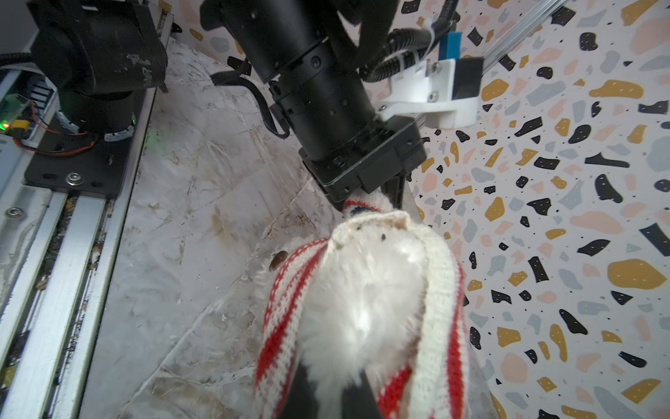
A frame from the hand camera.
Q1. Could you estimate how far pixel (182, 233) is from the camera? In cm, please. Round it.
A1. The camera is 30 cm from pixel (182, 233).

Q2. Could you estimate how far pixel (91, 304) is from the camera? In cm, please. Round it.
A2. The camera is 22 cm from pixel (91, 304).

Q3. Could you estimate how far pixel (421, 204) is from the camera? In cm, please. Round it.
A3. The camera is 80 cm from pixel (421, 204).

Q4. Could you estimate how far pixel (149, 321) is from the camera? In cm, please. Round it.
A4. The camera is 24 cm from pixel (149, 321).

